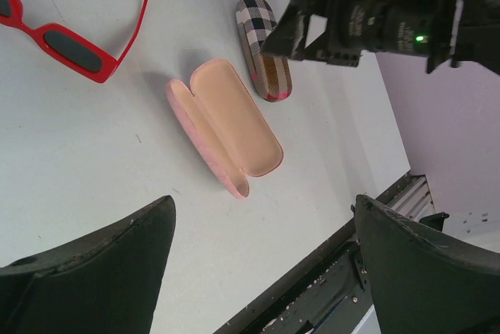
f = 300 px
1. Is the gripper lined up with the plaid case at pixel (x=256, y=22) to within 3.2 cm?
no
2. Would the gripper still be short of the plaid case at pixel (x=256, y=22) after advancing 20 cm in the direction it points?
yes
